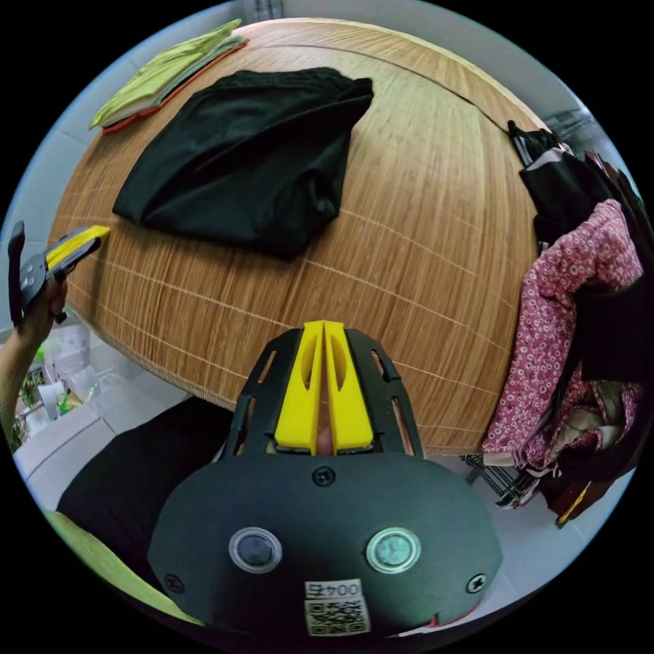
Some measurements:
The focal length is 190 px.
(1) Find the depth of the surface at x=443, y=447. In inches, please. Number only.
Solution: 8.1
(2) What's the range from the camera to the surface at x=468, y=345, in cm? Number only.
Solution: 19.2
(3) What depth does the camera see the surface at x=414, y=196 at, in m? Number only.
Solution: 0.168
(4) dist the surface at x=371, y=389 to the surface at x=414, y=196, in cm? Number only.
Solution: 21.2
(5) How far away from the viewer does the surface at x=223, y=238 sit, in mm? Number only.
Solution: 157
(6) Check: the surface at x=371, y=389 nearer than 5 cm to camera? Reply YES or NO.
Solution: NO
